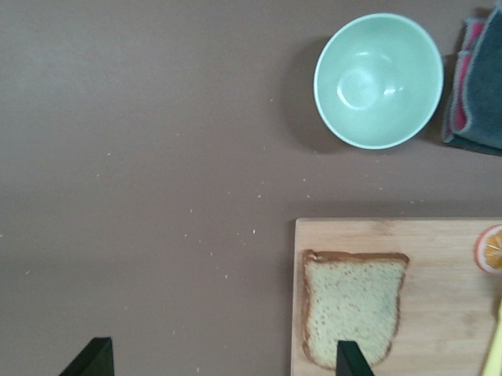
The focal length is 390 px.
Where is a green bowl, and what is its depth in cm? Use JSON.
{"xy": [377, 84], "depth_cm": 38.7}
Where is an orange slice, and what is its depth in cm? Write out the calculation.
Location: (501, 245)
Opposite edges: (501, 224), (501, 273)
Size in the image = 273 - 224 = 49 px
True size ≈ 5.7 cm
Distance = focal length · true size / size in the image = 390 · 5.7 / 49 = 45.4 cm
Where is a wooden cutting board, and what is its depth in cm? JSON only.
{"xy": [450, 298], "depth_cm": 44.3}
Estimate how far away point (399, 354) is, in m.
0.460
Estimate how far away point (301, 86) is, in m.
0.400
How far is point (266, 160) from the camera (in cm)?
41.7
